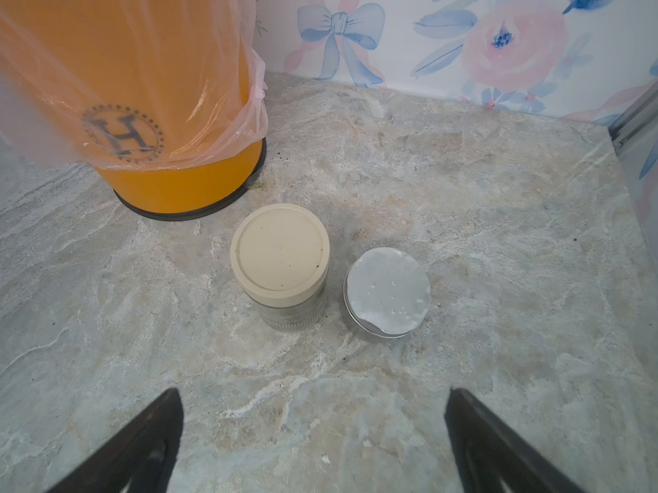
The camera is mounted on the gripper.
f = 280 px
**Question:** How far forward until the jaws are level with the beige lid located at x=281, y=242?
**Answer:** 139 millimetres.

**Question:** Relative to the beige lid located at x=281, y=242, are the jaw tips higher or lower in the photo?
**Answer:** Lower.

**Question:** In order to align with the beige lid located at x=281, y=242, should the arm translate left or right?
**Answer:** Left.

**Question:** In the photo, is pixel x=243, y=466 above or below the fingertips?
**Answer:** Below.

